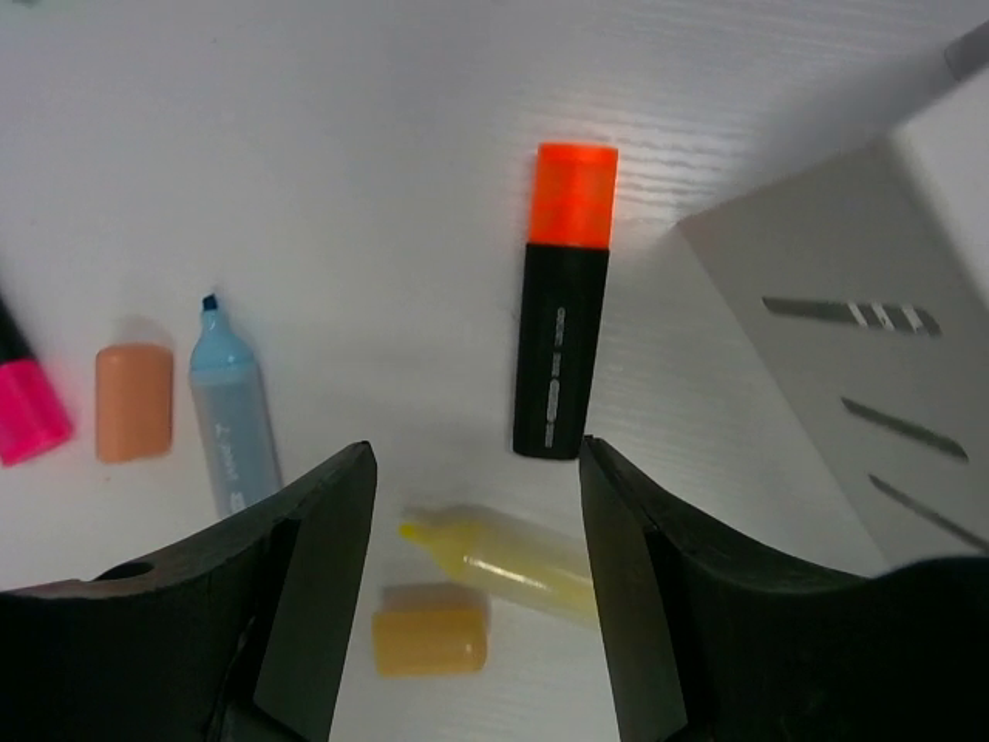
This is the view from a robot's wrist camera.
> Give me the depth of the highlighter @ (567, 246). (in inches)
7.6 in.
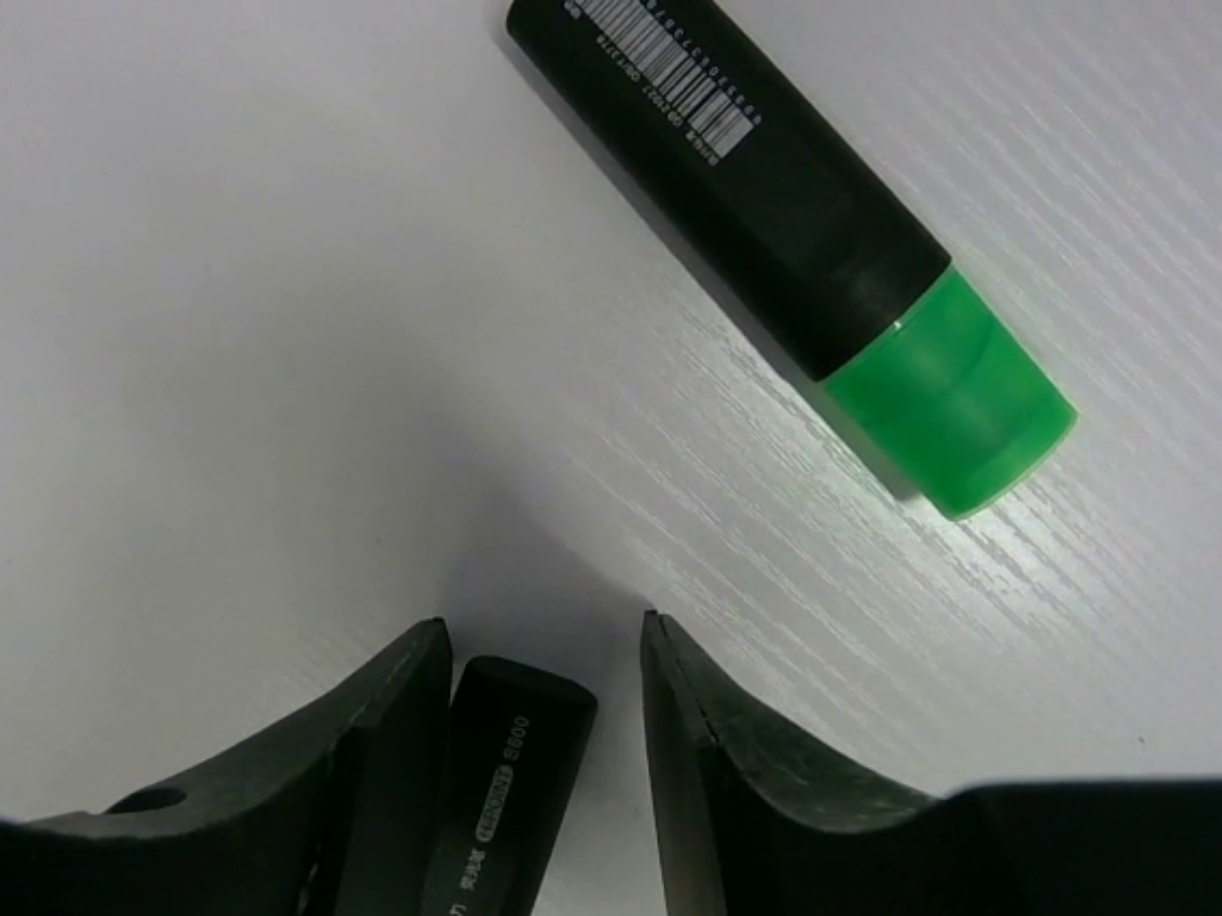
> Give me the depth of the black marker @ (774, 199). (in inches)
4.8 in.
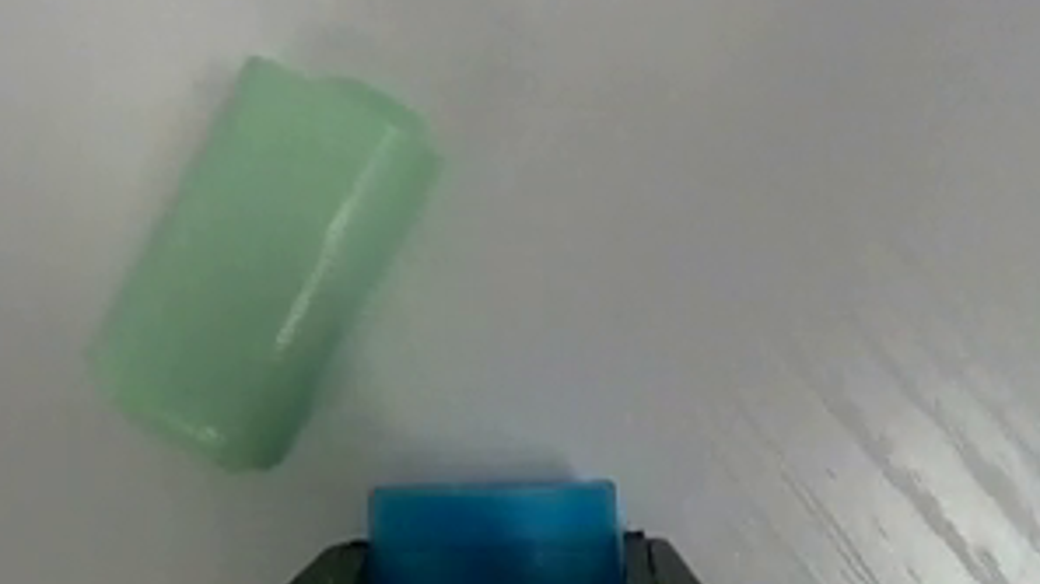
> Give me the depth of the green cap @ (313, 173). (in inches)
5.3 in.
